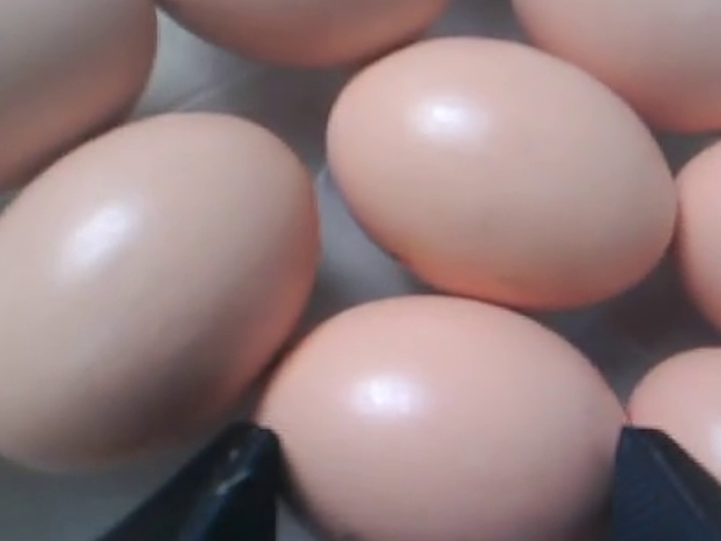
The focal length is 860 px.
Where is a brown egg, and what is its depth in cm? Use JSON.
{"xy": [138, 285], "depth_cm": 10.3}
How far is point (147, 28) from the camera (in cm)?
11.9
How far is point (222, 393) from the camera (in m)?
0.11
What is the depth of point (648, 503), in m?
0.10
